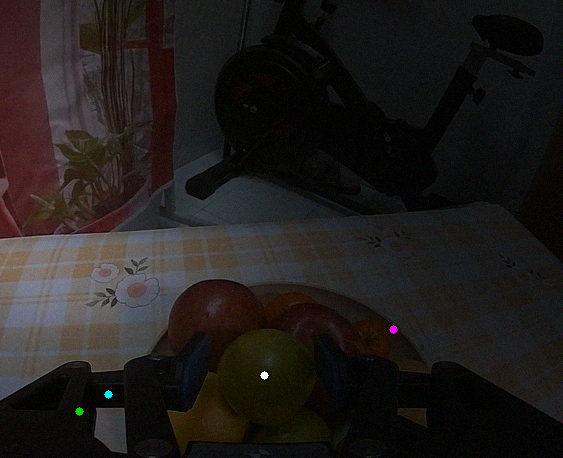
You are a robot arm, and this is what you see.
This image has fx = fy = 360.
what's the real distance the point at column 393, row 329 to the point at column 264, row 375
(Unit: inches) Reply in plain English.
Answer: The direct distance between the point at column 393, row 329 and the point at column 264, row 375 works out to 6 inches.
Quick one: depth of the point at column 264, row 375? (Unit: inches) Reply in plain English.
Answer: The point at column 264, row 375 has a depth from the camera of 6 inches.
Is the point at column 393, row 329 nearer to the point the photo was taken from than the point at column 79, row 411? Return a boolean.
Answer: false
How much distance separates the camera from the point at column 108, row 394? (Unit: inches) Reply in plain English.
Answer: The point at column 108, row 394 lies at roughly 3 inches from the camera.
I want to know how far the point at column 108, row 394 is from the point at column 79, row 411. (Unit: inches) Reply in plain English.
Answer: A straight line from the point at column 108, row 394 to the point at column 79, row 411 would be 1 inch long.
